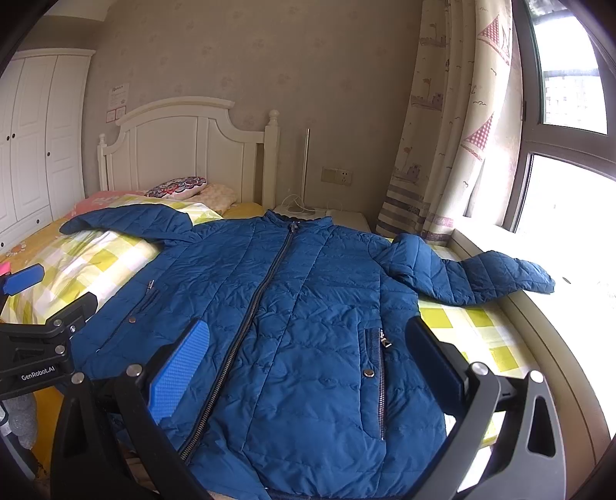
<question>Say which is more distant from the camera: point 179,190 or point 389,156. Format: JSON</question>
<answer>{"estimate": "point 389,156"}</answer>
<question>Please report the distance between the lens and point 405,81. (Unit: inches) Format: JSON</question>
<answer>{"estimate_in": 38.7}</answer>
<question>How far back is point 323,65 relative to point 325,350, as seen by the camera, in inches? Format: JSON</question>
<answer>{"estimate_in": 28.6}</answer>
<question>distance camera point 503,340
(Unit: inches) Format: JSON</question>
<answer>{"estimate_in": 12.6}</answer>
